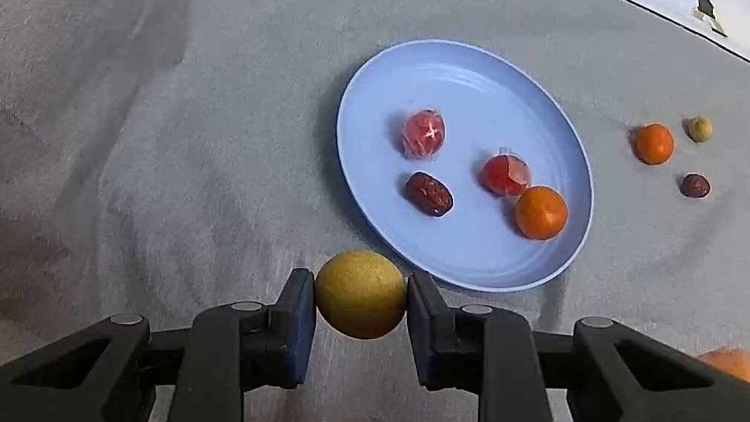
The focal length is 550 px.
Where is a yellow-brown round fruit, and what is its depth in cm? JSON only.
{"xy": [361, 293], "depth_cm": 12.9}
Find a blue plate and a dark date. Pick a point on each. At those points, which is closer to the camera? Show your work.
Blue plate: at (380, 91), depth ≈ 38.9 cm
Dark date: at (428, 193), depth ≈ 35.0 cm
Comparison: 35.0 < 38.9
Closer to the camera: dark date
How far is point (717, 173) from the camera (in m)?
0.474
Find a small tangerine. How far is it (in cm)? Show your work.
Position in the image: (540, 213)
Opposite edges: (541, 186), (541, 240)
Span in pixels = 240 - 186 = 54 px
Actual span ≈ 3.7 cm
Depth = focal length · actual span / span in pixels = 550 · 3.7 / 54 = 37.7 cm
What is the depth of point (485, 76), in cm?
42.7
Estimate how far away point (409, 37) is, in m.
0.443
